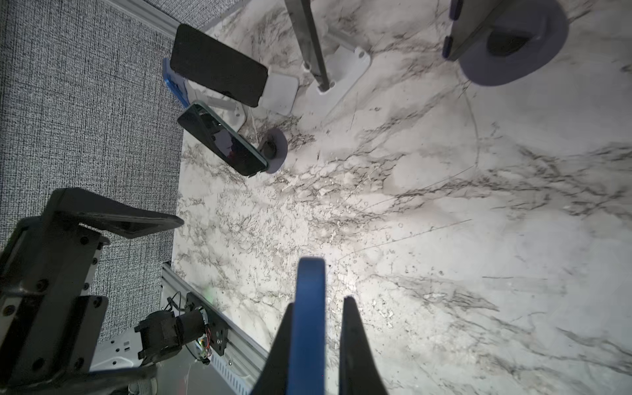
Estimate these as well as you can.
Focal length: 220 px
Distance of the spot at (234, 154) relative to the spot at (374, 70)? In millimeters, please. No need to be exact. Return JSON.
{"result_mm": 255}
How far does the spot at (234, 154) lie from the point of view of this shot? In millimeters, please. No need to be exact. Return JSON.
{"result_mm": 384}
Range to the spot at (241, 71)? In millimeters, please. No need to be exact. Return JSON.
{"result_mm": 381}
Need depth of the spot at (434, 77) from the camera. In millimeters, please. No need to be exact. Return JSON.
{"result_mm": 271}
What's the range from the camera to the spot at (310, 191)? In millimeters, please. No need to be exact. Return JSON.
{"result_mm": 382}
